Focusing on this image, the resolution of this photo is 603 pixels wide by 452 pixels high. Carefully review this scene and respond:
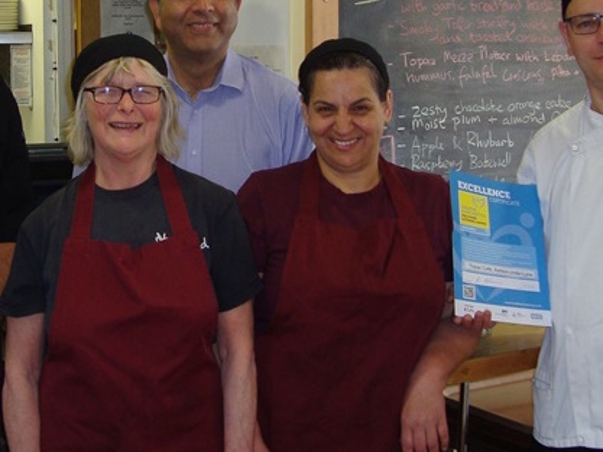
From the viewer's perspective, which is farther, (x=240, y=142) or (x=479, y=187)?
(x=240, y=142)

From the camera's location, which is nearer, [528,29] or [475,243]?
[475,243]

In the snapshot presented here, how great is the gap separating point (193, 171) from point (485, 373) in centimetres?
77

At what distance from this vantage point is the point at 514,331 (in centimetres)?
253

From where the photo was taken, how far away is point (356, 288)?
2.02m

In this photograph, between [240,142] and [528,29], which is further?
[528,29]

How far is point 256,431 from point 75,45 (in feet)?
10.9

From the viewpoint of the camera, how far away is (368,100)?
2.08 m

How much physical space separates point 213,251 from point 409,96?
197 centimetres

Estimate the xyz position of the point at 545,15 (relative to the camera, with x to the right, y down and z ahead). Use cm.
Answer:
(89, -77, 414)

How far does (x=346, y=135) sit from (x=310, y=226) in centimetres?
18

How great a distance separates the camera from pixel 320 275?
2023mm

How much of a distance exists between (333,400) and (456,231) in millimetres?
379

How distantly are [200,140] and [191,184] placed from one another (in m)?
0.49

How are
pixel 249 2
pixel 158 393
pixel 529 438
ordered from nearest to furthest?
1. pixel 158 393
2. pixel 529 438
3. pixel 249 2

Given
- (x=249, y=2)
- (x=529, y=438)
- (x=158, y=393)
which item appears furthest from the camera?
(x=249, y=2)

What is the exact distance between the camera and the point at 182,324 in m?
1.92

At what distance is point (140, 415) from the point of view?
6.27 ft

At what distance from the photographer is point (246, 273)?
6.54ft

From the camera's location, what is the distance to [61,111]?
5.17 meters

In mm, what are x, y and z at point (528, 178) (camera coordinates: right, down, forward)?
(445, -94, 2230)

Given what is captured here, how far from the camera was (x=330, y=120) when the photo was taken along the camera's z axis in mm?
2077

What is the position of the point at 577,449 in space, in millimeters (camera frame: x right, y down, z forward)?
(514, 418, 2124)
